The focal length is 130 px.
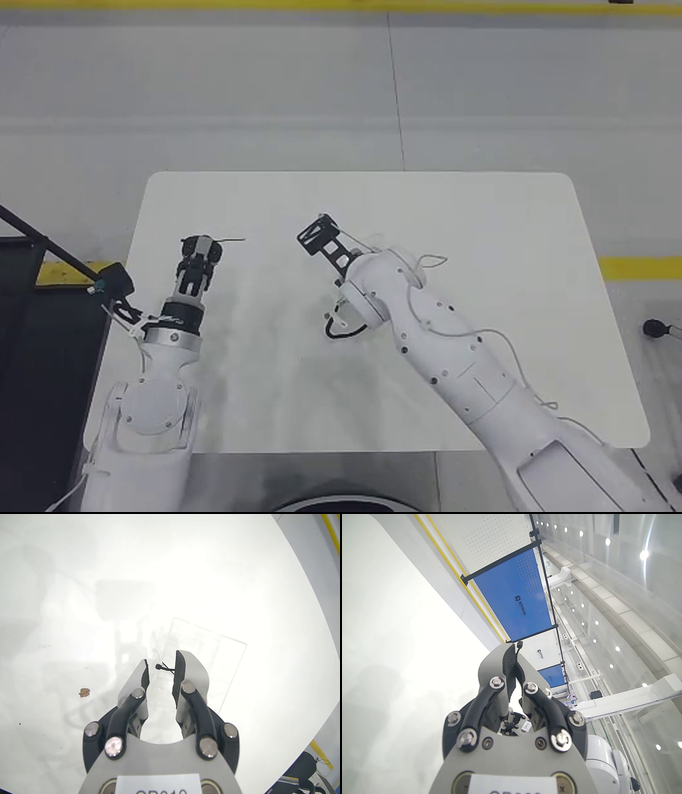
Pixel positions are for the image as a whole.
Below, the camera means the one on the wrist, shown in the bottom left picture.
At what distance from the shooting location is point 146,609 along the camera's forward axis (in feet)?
0.523

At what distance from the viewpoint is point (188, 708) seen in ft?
0.268

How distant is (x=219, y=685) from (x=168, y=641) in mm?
110

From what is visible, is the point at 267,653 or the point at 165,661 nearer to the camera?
the point at 165,661

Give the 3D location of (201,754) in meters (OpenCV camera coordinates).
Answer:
(0.016, 0.045, 0.054)

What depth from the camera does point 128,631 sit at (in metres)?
0.160

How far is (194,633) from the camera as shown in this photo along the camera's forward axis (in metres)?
0.178

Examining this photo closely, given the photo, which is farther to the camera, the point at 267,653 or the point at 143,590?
the point at 267,653

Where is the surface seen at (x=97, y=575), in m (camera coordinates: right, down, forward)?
(-0.078, -0.085, 0.141)

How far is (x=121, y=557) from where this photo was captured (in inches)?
5.61

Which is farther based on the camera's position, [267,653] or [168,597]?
[267,653]

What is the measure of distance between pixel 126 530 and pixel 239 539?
0.151m

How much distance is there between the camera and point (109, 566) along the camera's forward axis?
14.2cm

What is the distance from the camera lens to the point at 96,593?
14.4 cm

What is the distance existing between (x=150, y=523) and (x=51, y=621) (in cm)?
16.2

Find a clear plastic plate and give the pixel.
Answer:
[212,662]

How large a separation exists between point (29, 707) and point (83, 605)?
0.146 metres

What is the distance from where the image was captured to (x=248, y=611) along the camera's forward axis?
18.9 centimetres
